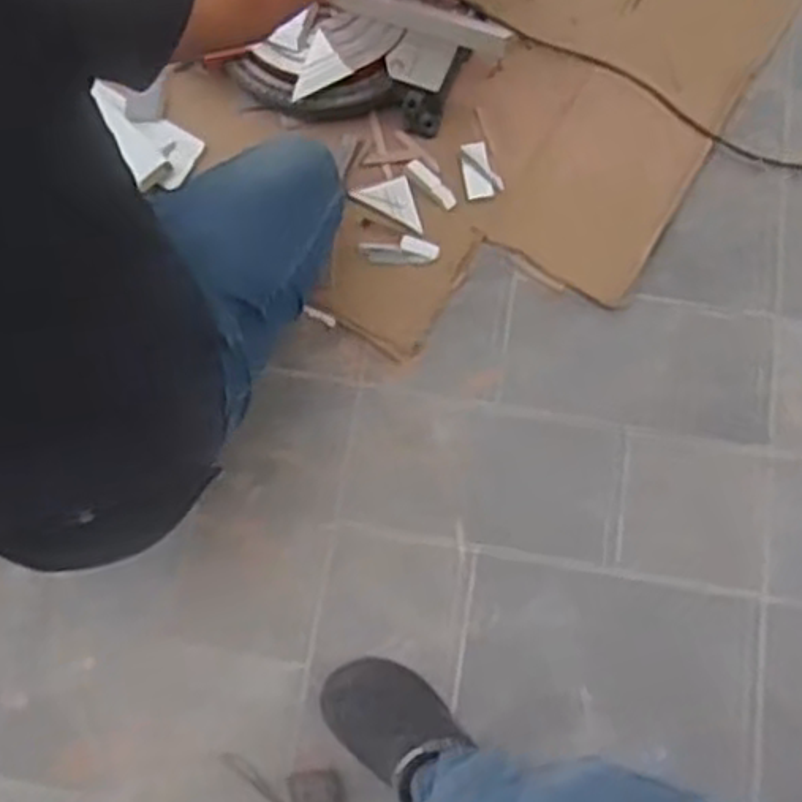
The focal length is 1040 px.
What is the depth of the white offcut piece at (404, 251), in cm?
160.0
